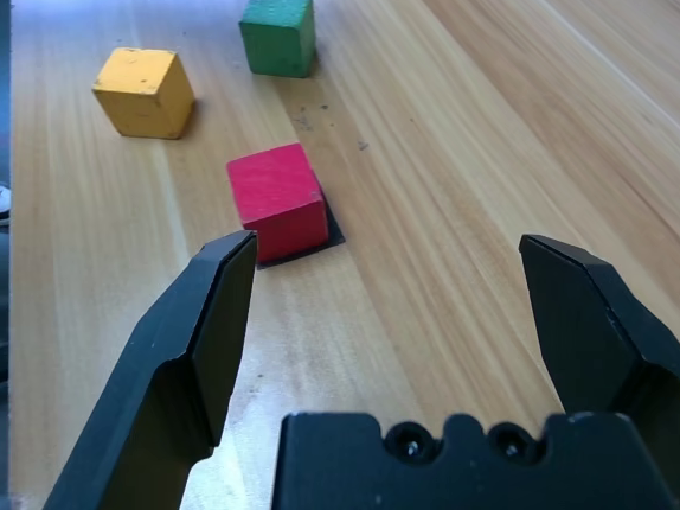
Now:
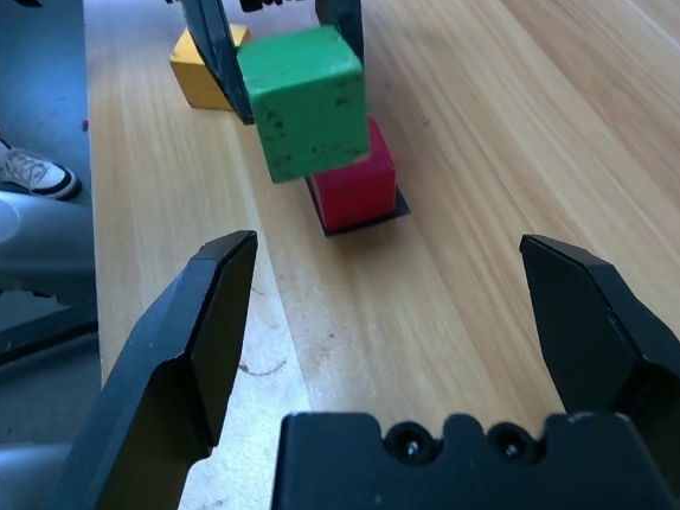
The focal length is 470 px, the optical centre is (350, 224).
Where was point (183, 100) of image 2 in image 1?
[111, 128]
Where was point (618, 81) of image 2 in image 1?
[555, 100]
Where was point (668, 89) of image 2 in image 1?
[603, 108]
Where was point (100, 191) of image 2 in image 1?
[18, 228]
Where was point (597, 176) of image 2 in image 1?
[534, 198]
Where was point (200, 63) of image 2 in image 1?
[126, 91]
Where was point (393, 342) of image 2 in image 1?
[325, 380]
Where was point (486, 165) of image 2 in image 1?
[423, 189]
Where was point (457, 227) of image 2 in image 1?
[393, 255]
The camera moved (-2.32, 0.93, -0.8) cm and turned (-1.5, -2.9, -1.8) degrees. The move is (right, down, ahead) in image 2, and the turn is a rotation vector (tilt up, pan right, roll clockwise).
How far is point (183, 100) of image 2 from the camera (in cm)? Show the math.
In image 1: (111, 128)
Lens distortion: small
Without the rotation = (111, 128) rotated by (1.5, 2.9, 1.8) degrees = (142, 111)
Parallax in x = 142 − 183 = -41 px
Pixels from centre = 142 − 350 = -208 px
Depth = (focal length × move right − pixels from centre × move ahead) ÷ parallax = (470 × (-2.32) − (-208) × (-0.8)) ÷ (-41) = (-1090.4 − 166.4) ÷ (-41) = -1256.8 ÷ (-41) = 30.7 cm
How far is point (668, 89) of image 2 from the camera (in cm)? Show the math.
In image 1: (603, 108)
Lens distortion: small
Without the rotation = (603, 108) rotated by (1.5, 2.9, 1.8) degrees = (640, 100)
Parallax in x = 640 − 668 = -28 px
Pixels from centre = 640 − 350 = 290 px
Depth = (focal length × move right − pixels from centre × move ahead) ÷ parallax = (470 × (-2.32) − 290 × (-0.8)) ÷ (-28) = (-1090.4 − (-232)) ÷ (-28) = -858.4 ÷ (-28) = 30.7 cm
